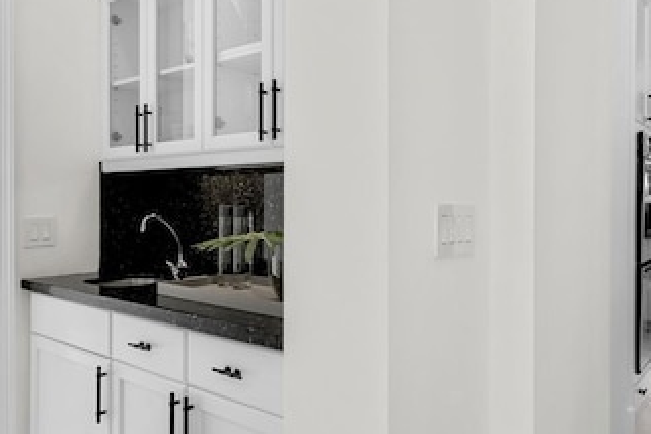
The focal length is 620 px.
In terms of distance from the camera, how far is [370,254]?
1.16 meters

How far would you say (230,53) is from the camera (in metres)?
2.12

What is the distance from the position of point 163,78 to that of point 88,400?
1.21m

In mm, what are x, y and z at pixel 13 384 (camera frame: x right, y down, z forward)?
(-1178, 630, 2315)

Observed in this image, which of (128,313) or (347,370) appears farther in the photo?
(128,313)

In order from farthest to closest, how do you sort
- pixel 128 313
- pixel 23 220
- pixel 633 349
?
pixel 633 349 > pixel 23 220 > pixel 128 313

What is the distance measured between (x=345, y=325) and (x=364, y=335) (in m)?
0.05

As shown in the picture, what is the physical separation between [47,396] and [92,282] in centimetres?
44

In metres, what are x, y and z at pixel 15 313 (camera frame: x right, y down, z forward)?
(-1.17, 0.36, 2.31)

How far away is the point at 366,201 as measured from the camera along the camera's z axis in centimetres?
116

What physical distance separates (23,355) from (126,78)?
46.0 inches

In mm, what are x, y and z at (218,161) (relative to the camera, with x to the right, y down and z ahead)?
(-387, -200, 2204)

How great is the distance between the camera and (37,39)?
2.38 m

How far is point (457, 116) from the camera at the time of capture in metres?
1.38

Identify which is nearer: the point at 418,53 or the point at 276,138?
the point at 418,53

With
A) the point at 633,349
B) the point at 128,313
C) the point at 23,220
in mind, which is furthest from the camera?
the point at 633,349

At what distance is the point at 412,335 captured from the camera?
48.1 inches

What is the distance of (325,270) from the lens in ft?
4.06

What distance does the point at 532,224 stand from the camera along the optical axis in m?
1.50

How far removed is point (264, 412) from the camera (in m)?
1.48

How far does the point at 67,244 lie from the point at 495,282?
1767mm

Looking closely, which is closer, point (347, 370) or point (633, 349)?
point (347, 370)

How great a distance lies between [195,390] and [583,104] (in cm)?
138
